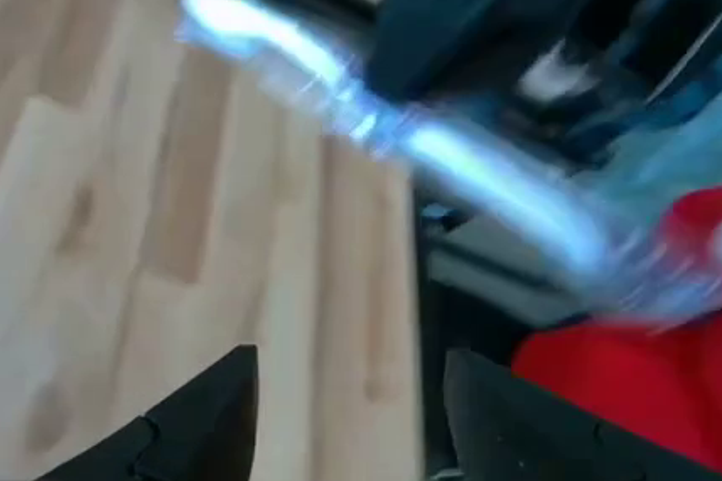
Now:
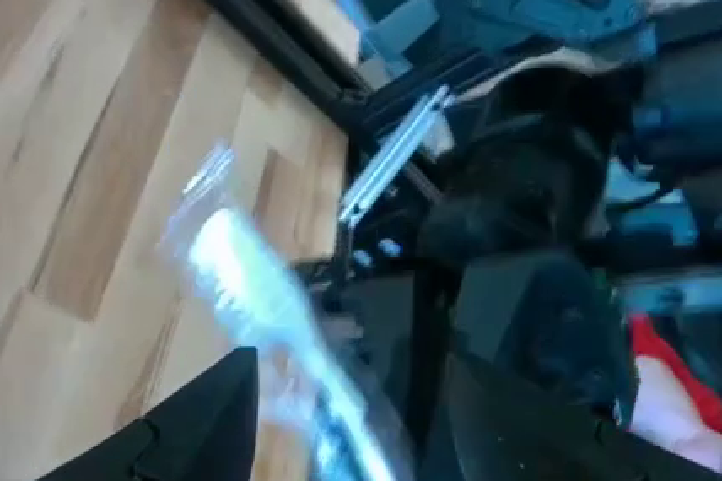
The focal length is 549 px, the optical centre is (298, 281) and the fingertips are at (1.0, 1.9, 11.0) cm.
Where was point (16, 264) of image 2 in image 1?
[127, 247]
